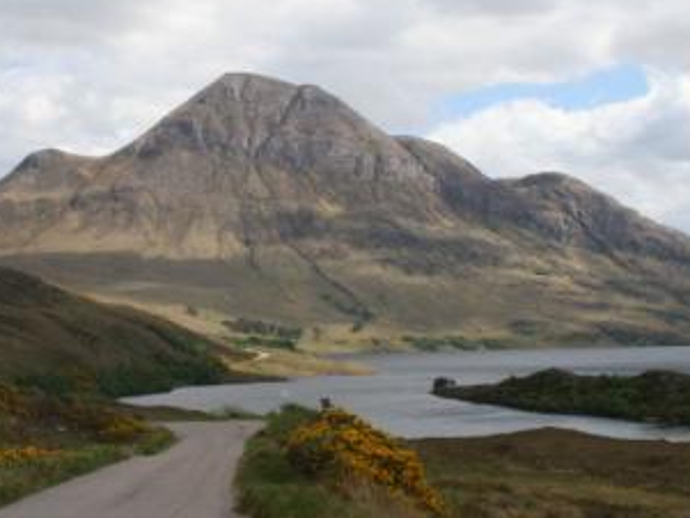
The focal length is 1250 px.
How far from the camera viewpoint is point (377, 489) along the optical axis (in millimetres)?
33416

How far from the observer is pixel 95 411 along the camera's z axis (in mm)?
78725

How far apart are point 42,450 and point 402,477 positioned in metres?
19.0

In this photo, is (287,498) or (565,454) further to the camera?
(565,454)

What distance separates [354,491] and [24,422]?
3713 cm

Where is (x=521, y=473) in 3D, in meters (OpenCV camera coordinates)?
(8.63, 10.53, 62.29)

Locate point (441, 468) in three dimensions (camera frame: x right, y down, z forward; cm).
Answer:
(464, 1018, 6132)

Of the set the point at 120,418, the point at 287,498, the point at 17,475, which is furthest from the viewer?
the point at 120,418

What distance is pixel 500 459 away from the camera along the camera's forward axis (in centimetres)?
7239

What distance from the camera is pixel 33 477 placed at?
38214mm

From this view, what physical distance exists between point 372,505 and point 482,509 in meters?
10.5

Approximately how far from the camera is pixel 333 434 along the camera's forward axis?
137 ft

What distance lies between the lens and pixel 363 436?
42.0 m

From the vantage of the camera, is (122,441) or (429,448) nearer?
(122,441)

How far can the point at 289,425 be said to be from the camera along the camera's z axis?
218 feet

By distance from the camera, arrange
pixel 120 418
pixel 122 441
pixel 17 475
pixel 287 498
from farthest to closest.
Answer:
pixel 120 418
pixel 122 441
pixel 17 475
pixel 287 498

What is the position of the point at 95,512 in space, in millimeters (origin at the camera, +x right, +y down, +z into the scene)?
(-6013, 6099, 29923)

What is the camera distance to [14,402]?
71.4 meters

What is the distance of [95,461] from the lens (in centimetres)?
4852

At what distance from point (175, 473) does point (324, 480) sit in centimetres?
1051

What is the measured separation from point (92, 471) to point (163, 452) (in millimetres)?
12115

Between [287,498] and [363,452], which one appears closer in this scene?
[287,498]

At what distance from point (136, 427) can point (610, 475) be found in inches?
1012
